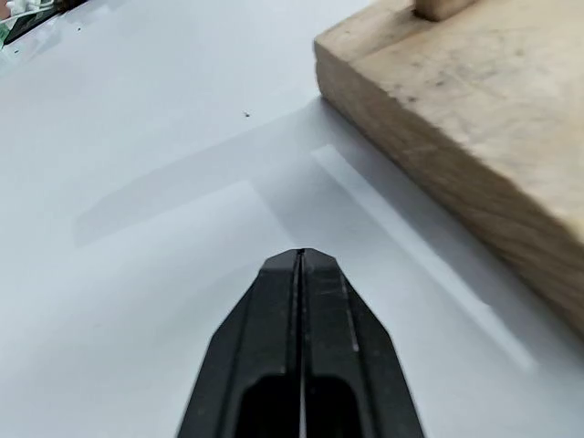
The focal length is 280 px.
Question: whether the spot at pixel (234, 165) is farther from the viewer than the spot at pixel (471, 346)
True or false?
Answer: True.

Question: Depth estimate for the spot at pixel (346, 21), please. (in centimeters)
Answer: 12.3 centimeters.

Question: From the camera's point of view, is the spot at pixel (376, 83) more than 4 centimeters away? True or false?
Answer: True.

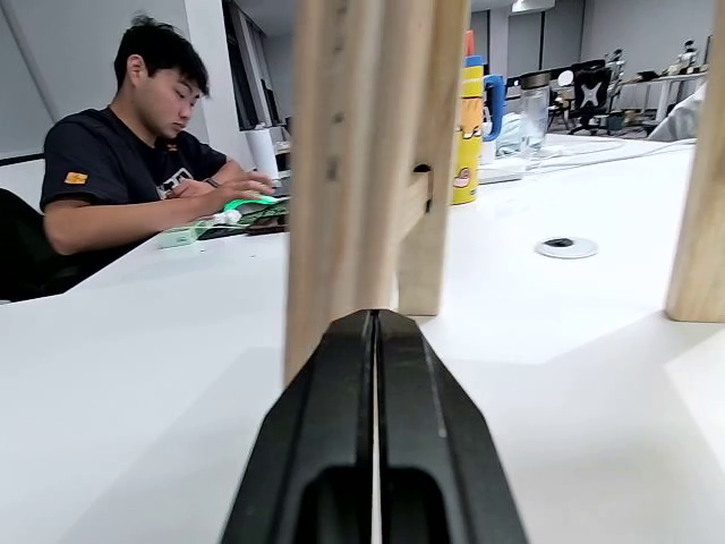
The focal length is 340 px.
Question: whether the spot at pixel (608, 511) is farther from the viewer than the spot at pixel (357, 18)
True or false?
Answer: True.

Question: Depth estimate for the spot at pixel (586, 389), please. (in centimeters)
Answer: 19.1 centimeters.

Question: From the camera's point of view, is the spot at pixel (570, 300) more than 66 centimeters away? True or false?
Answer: False.

